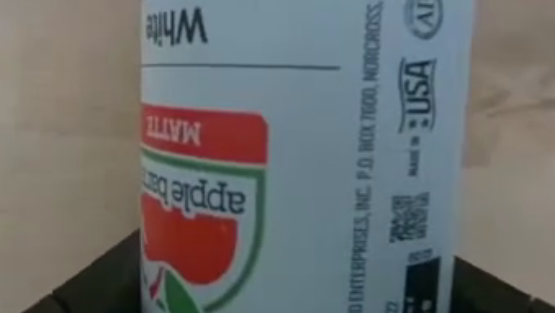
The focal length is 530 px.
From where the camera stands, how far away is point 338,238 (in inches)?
2.50

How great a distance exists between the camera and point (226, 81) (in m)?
0.063

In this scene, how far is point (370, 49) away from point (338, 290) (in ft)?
0.094

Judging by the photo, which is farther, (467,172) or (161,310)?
(467,172)

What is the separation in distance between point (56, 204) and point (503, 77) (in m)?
0.084

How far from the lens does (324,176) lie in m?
0.062

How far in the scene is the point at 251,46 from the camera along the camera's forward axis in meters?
0.061

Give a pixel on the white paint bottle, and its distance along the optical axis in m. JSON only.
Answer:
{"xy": [303, 135], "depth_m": 0.061}

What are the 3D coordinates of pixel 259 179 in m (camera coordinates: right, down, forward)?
(-0.002, 0.003, 0.063)

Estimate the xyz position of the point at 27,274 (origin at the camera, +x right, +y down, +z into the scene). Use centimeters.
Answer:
(-4.6, 2.2, 9.5)

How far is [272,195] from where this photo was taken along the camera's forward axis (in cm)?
6.3

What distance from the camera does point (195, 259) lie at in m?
0.067

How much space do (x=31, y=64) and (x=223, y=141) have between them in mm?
45

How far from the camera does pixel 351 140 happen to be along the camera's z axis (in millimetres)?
62

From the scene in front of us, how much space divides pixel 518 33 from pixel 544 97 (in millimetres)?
13

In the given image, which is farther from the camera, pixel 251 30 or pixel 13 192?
pixel 13 192

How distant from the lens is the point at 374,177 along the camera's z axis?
0.208ft

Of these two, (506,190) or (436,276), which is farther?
(506,190)
